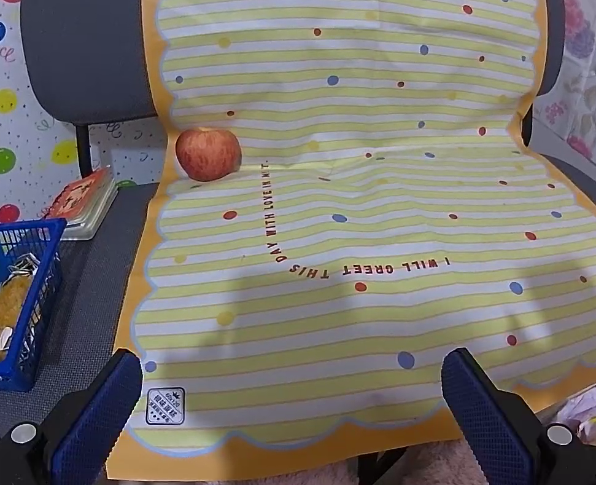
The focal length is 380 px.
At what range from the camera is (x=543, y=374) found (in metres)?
0.26

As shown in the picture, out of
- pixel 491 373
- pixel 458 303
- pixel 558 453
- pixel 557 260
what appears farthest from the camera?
pixel 557 260

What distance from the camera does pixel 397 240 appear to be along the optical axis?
35.6 centimetres

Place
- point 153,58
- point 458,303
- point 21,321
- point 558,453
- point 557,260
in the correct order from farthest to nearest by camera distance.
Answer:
point 153,58, point 557,260, point 458,303, point 21,321, point 558,453

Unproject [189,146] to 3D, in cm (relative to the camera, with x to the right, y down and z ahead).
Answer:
(-13.0, -11.5, 43.4)

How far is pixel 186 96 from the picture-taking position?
0.44m

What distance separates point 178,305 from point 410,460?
24.7 cm

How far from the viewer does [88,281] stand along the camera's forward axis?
33.4 centimetres

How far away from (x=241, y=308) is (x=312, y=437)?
0.12 m

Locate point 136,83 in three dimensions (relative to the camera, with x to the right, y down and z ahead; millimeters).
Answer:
(-201, -200, 418)

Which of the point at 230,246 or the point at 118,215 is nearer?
the point at 230,246

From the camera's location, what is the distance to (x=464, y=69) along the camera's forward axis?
1.553ft

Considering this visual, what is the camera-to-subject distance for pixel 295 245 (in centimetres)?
35.6

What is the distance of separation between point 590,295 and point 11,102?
0.79 metres

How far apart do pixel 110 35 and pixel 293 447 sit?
479 millimetres

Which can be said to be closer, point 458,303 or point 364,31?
point 458,303

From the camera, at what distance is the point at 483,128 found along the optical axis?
0.56 m

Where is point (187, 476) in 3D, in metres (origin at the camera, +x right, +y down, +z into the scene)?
(-0.075, 0.159, 0.216)

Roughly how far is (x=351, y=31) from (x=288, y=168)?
0.20m

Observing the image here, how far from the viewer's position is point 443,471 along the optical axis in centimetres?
24.6

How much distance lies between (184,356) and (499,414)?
0.808 feet

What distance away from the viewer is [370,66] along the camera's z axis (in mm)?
450

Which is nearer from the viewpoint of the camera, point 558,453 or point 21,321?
point 558,453
